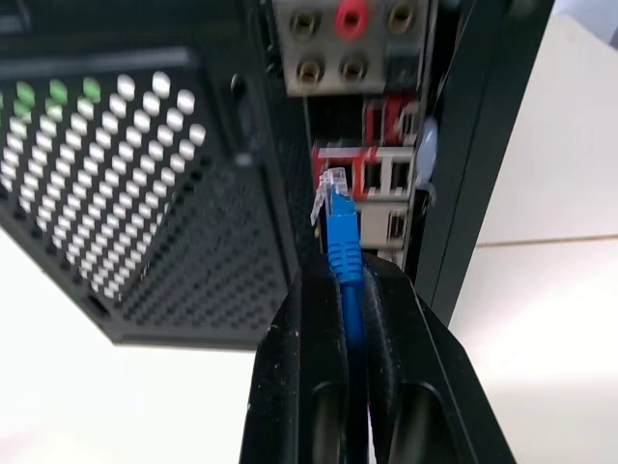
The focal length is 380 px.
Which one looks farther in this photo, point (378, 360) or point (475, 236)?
point (475, 236)

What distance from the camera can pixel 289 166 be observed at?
0.421ft

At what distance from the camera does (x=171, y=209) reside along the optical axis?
14.2 cm

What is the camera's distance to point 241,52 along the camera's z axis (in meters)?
0.101

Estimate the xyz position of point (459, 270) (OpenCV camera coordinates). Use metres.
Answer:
(0.064, 0.016, 0.156)

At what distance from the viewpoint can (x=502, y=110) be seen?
107 millimetres

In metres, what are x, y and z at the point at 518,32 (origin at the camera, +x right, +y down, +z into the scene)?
(0.052, -0.049, 0.092)

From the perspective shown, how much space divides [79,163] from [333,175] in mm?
88

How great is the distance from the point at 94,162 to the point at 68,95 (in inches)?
0.96

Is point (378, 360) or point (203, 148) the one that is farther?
point (203, 148)

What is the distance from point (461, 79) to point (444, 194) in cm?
4.2

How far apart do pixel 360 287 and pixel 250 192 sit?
68mm

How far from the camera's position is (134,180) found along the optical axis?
13.4 cm

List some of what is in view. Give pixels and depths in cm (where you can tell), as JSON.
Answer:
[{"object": "connector panel", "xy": [372, 140], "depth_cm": 12.2}, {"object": "blue ethernet cable", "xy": [341, 254]}]

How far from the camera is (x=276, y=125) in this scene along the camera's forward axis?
117 millimetres

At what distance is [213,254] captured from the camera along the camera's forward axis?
0.162 metres

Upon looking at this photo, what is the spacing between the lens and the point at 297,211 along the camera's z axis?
142mm

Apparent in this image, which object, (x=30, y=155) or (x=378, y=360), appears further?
(x=30, y=155)
